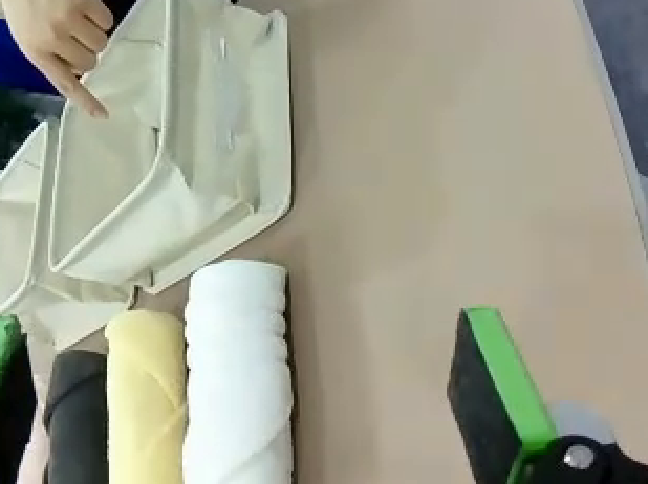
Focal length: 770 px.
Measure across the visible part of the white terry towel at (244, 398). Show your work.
Physical size ~ 7.7 cm
Edge pixels: (189, 398), (292, 398)
Size in pixels = 292 - 189 = 103 px
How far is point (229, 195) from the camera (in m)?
0.627
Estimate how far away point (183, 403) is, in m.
0.685
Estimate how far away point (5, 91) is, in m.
2.459
